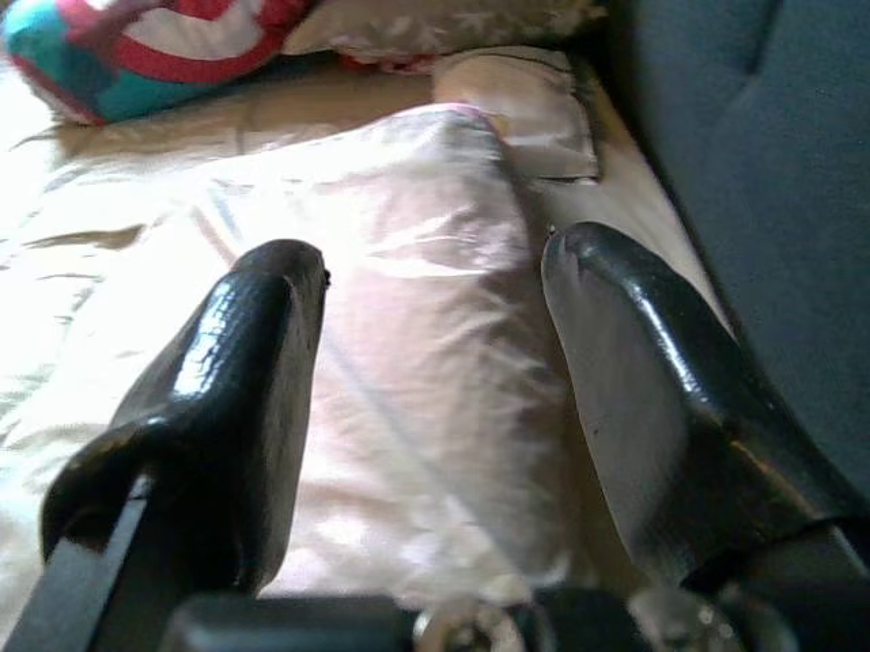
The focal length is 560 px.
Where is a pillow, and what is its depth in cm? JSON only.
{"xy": [370, 30], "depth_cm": 72.7}
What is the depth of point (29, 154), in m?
0.839
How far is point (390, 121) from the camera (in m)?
0.519
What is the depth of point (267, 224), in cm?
45.8
